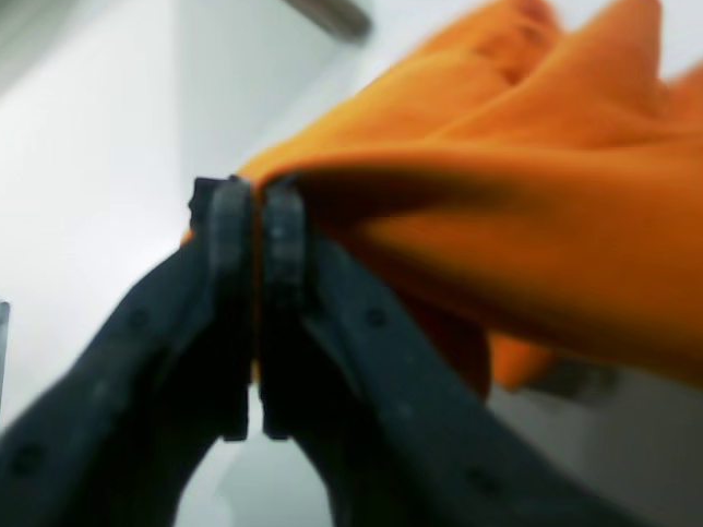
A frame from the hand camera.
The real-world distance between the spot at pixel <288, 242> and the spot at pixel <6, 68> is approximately 26.2 inches.
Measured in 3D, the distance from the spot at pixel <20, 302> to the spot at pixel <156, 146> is 8.0 inches.
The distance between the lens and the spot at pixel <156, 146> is 16.5 inches.
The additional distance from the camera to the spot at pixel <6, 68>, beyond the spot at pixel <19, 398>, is 5.8 inches.
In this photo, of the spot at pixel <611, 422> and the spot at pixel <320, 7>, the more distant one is the spot at pixel <320, 7>.
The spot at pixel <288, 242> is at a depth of 3.6 inches.
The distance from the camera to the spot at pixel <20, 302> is 19.1 inches.
